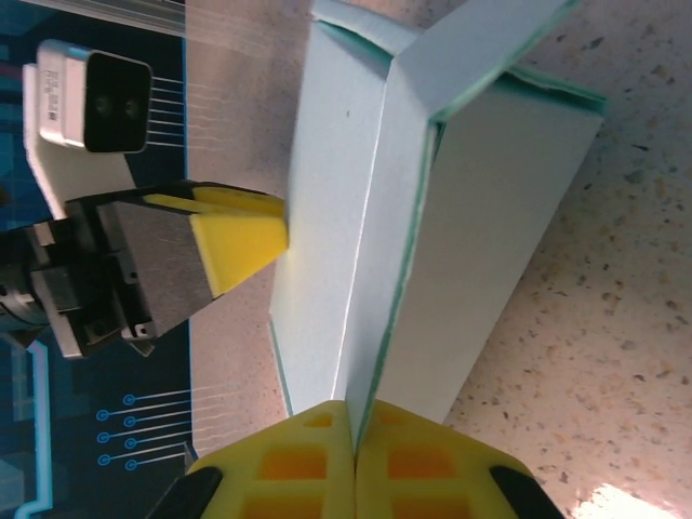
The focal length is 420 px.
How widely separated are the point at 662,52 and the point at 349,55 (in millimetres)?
75

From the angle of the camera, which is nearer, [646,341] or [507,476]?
[507,476]

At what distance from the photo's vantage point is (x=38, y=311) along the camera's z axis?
21.0 centimetres

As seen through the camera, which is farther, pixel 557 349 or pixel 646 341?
pixel 557 349

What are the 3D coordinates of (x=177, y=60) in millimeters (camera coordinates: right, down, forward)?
(-296, -355, 731)

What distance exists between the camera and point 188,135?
0.66 metres

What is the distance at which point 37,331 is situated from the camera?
23.1 cm

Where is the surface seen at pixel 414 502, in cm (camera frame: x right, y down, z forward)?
(0.9, 3.3, 5.8)

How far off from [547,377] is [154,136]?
2.454 feet

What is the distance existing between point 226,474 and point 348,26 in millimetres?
111

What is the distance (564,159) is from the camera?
0.359 ft

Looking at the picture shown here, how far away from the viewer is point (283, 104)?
309mm

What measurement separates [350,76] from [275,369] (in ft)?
0.89

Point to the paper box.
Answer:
(357,195)

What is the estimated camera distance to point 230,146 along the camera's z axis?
44.1 centimetres

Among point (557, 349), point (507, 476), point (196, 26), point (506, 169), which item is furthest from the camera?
point (196, 26)

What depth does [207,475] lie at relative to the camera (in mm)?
62

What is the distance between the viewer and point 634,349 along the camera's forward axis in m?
0.11
